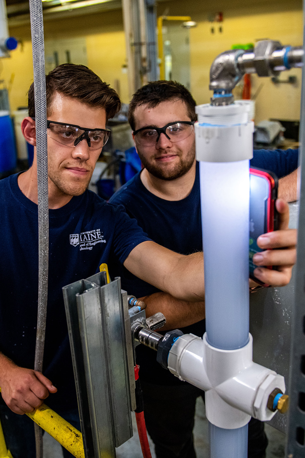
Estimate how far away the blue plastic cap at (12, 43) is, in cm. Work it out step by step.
Endpoints: (11, 36), (11, 50)
True size ≈ 11.3 cm
Size in pixels = 50 − 36 = 14 px
Focal length ≈ 380 px
Depth = focal length × true size ÷ size in pixels = 380 × 11.3 ÷ 14 = 306.7 cm
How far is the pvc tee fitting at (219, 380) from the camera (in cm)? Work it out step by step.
Endpoints: (178, 378), (283, 378)
True size ≈ 15.1 cm
Size in pixels = 283 − 178 = 105 px
Depth = focal length × true size ÷ size in pixels = 380 × 15.1 ÷ 105 = 54.6 cm
